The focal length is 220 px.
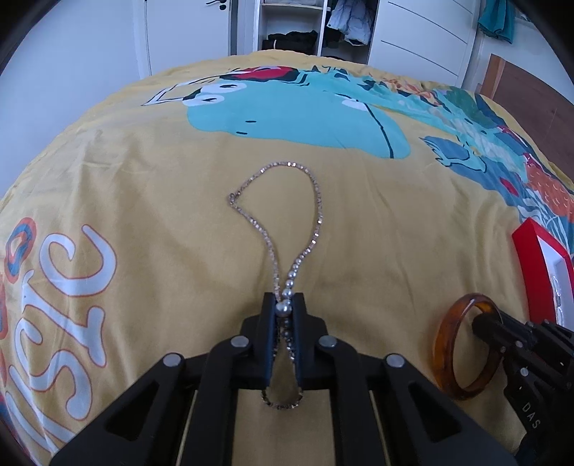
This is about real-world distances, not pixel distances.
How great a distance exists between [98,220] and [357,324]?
8.08 inches

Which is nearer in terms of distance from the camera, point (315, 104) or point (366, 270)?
point (366, 270)

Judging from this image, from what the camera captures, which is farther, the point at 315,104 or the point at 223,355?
the point at 315,104

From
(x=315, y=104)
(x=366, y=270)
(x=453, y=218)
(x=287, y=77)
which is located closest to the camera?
(x=366, y=270)

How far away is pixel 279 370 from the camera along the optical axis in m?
0.10

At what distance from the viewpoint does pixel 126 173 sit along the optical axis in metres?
0.17

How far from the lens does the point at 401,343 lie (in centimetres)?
10.5

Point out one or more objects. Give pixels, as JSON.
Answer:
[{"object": "thin sparkling necklace", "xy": [320, 217]}, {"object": "bangle", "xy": [440, 340]}]

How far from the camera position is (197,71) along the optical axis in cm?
49.9

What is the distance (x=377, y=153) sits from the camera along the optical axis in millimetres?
213

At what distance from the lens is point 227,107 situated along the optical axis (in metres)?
0.27

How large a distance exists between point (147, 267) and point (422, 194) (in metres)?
0.24

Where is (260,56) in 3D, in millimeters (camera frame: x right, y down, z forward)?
(-90, -699, 608)

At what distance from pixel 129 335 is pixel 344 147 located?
0.806 feet

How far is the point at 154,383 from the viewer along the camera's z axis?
0.165 feet

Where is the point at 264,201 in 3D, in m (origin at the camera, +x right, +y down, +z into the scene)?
(-0.014, -0.029, 0.157)

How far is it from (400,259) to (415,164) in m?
0.15

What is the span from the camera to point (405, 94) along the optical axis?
0.47 m
